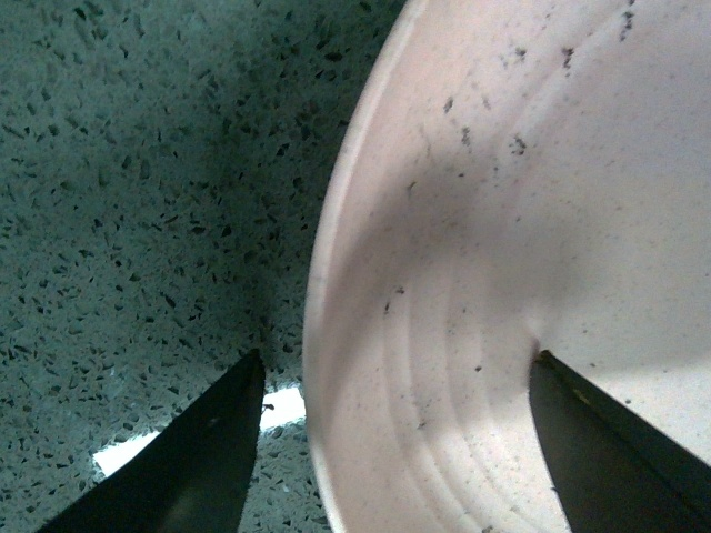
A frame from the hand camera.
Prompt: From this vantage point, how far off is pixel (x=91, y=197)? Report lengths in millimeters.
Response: ~92 millimeters

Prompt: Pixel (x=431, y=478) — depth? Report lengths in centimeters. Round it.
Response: ~11 centimeters

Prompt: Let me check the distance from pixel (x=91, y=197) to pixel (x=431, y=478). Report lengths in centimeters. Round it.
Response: ~10 centimeters

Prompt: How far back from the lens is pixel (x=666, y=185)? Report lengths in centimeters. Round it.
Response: ~9 centimeters

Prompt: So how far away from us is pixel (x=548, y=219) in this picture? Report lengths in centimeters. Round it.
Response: ~10 centimeters

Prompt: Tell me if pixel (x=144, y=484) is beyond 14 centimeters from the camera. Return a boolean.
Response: False

